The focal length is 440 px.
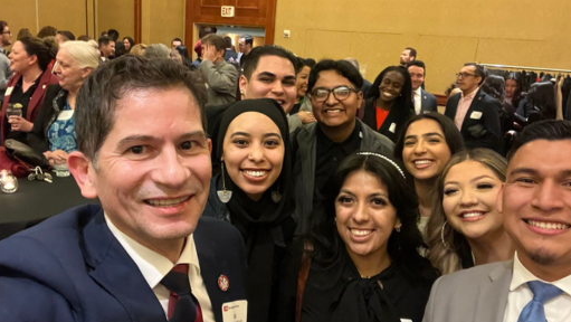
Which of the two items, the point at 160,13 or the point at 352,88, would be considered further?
the point at 160,13

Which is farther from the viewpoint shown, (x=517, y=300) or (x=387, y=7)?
(x=387, y=7)

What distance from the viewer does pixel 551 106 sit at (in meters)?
5.93

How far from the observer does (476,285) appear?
140 cm

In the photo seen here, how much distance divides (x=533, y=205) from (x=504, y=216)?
10cm

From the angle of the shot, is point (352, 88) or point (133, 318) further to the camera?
point (352, 88)

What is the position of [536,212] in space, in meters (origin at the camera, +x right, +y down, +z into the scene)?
(0.70, 0.14, 1.23)

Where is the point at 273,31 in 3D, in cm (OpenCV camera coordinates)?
(-31, -323, 1110)

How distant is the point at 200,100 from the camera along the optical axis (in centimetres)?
109

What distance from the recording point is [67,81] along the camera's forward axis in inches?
129

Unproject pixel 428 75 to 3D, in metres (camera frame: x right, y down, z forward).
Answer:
(3.23, -1.93, 10.03)

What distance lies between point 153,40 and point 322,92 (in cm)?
968

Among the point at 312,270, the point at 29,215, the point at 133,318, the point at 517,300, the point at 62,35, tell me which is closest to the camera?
the point at 133,318

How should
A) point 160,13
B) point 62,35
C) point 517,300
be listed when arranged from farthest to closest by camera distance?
point 160,13
point 62,35
point 517,300

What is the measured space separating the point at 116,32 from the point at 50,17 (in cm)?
166

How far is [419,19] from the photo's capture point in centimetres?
992

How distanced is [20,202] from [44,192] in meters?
0.20

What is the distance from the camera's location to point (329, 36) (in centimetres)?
1065

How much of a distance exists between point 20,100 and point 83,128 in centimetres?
339

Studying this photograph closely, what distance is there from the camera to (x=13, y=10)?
941 centimetres

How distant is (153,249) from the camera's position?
1051mm

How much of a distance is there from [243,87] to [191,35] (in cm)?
966

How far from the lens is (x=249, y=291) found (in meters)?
1.93
